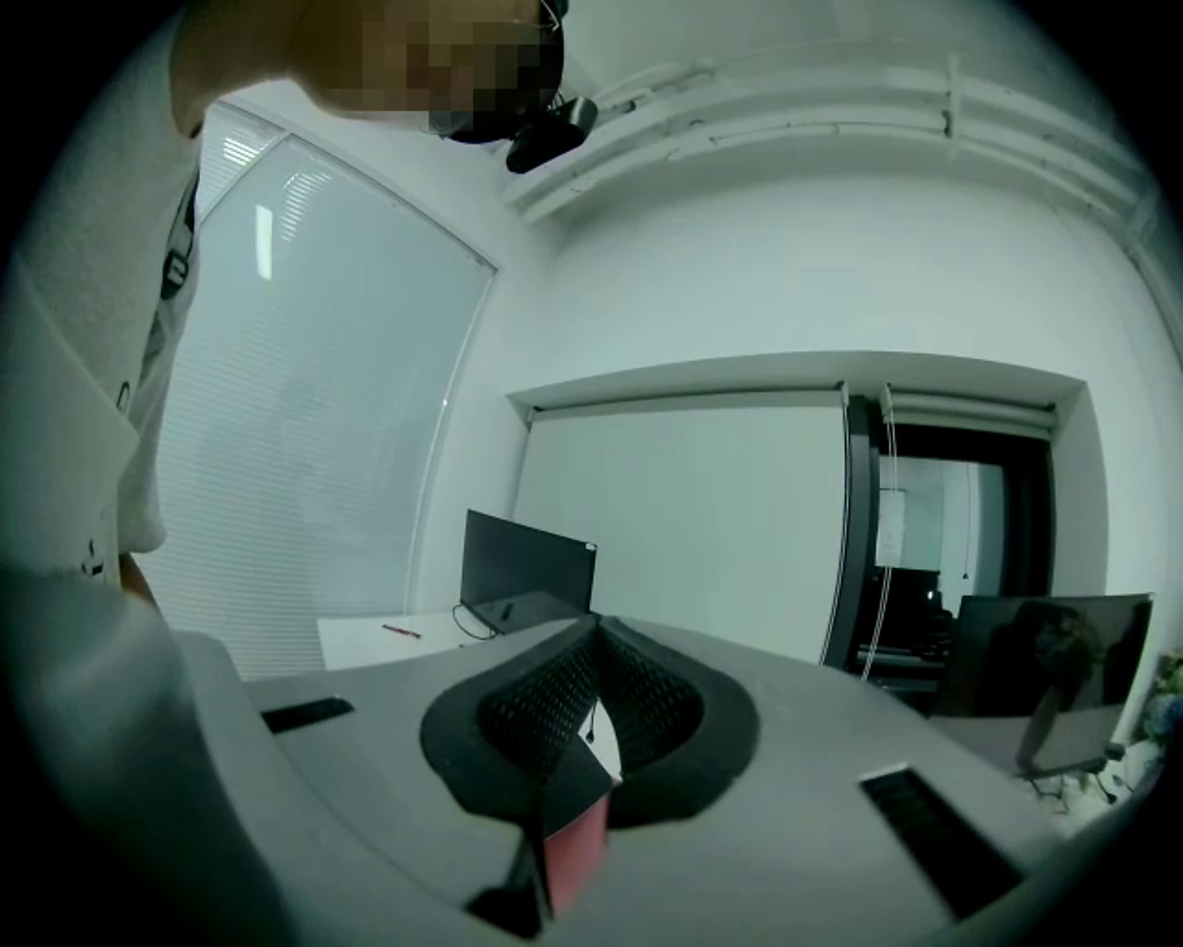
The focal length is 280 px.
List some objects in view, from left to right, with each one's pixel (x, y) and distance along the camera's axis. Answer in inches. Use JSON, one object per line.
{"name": "black computer monitor", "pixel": [514, 578], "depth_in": 30.7}
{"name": "white window blind", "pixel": [723, 516], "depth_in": 32.5}

